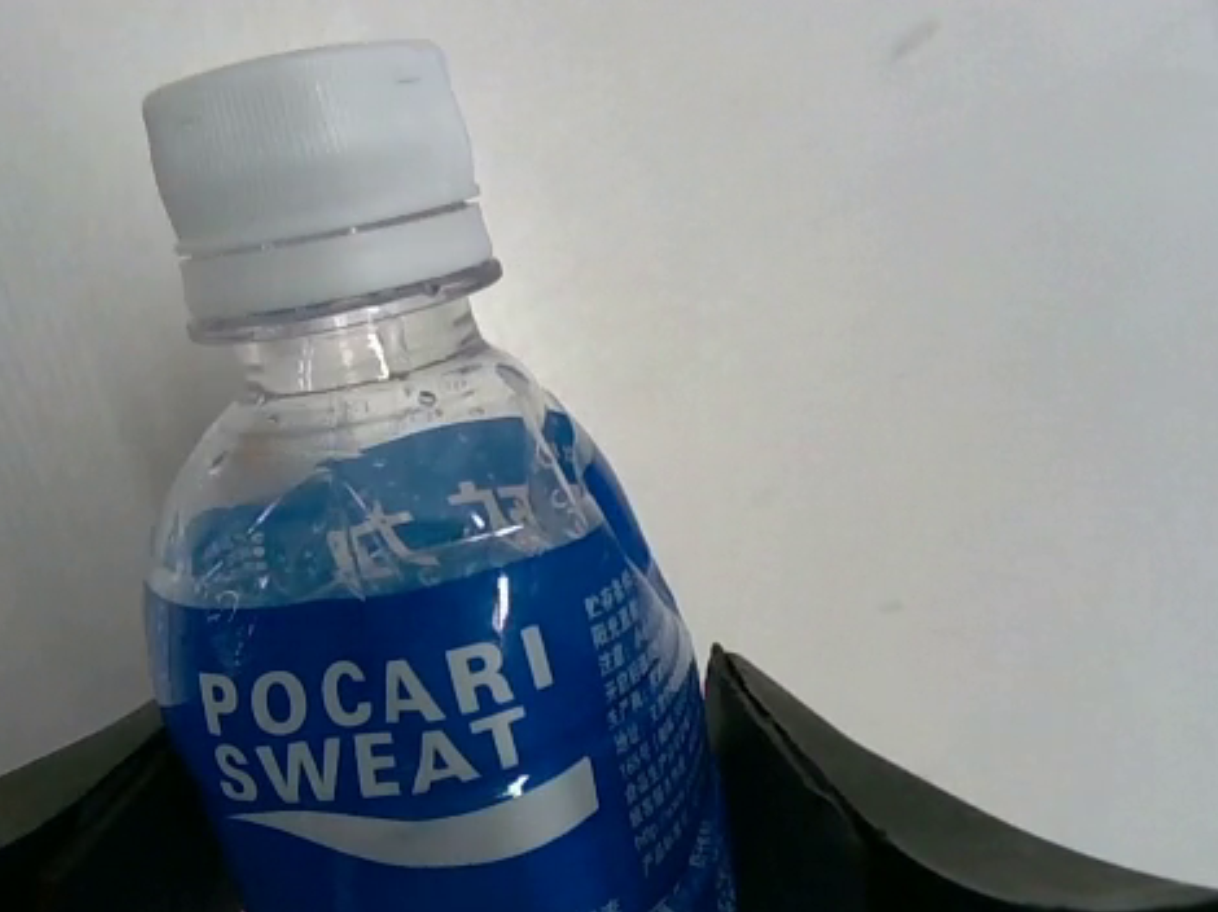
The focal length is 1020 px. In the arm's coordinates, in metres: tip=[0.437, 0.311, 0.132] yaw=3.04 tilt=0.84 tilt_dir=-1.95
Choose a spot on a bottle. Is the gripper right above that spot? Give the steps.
Bottle: pixel (426, 677)
Going straight down, the gripper lands at: (491, 674)
Offset right in the picture ≈ -0.020 m
Offset up in the picture ≈ 0.011 m
Picture right, in the arm's axes = (cos(yaw), sin(yaw)) = (cos(3.04), sin(3.04)) = (-0.995, 0.101)
Picture up, in the arm's axes = (-sin(yaw), cos(yaw)) = (-0.101, -0.995)
Move = offset right · picture right + offset up · picture up = -0.020 · (-0.995, 0.101) + 0.011 · (-0.101, -0.995) = (0.019, -0.013) m
New position = tip + move = (0.437, 0.311) + (0.019, -0.013) = (0.456, 0.298) m
Length of the move = √(0.019² + (-0.013)²) = 0.023 m
Lined up (within 0.02 m)? 0.023 ≥ 0.02, so no
